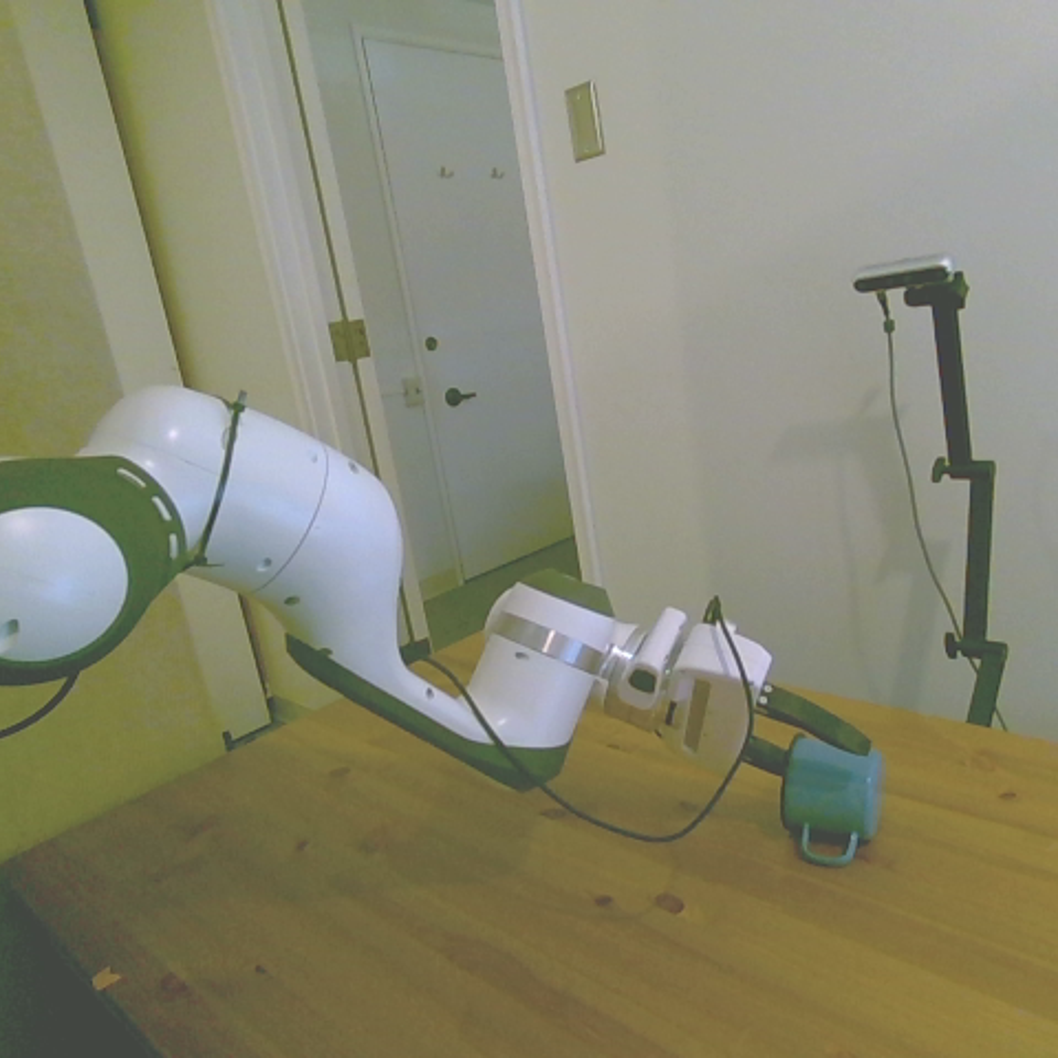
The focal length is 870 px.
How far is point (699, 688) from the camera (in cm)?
74.0
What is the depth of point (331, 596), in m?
0.554
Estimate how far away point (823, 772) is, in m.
0.785
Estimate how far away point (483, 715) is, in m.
0.670
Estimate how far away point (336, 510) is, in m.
0.541
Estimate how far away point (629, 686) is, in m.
0.748
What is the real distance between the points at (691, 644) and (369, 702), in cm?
25.9
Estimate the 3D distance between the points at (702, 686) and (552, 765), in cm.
14.3
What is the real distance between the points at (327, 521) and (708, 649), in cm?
32.2
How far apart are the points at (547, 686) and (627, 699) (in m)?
0.102
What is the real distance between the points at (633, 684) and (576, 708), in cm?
6.6
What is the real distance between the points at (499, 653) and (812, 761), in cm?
30.9
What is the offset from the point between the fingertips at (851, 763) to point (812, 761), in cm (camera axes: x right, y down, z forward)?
-2.6, 0.9, 3.9
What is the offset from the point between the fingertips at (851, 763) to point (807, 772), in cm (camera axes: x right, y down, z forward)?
-3.2, 1.7, 3.2
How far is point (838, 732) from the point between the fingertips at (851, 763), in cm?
5.3
